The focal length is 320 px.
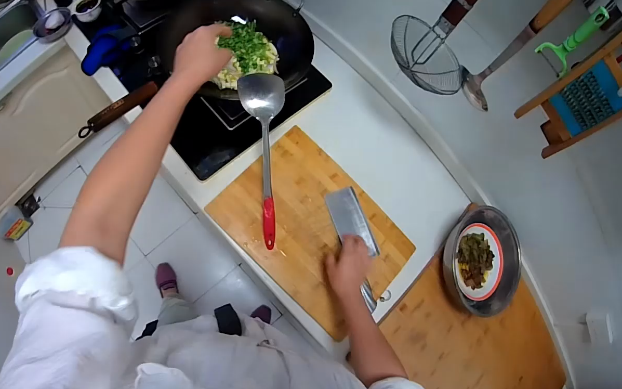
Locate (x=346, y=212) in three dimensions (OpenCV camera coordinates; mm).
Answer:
(82, 41, 736)

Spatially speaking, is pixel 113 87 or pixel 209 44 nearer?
pixel 209 44

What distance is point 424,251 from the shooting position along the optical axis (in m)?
0.782

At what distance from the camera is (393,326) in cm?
72.5

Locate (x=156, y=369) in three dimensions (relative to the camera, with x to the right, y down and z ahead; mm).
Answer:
(-102, 125, 180)

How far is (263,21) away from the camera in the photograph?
725mm

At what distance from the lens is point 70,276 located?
0.183 m

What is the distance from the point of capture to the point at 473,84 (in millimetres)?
505

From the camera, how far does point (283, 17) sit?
2.304ft

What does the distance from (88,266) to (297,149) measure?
1.934 feet

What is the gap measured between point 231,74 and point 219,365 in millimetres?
628

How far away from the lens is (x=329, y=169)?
0.760 metres

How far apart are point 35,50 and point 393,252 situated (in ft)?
3.935

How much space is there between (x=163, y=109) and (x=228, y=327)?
11.81 inches

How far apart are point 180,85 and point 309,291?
0.496m

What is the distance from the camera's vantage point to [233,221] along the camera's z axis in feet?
2.216

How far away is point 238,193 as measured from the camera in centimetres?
69.7

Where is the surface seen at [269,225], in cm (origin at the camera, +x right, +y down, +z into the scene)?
(-8.6, 6.3, 65.2)

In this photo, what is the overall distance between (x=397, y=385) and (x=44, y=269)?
1.414 feet
